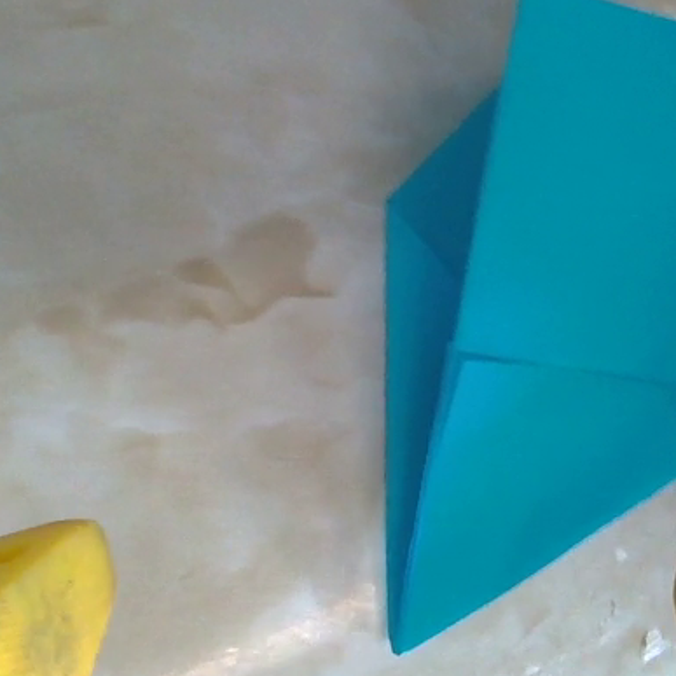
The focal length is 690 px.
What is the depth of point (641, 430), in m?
0.194
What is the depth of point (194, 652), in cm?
18.1
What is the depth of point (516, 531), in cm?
19.6
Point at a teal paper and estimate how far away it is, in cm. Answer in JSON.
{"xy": [600, 241], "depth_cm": 18.8}
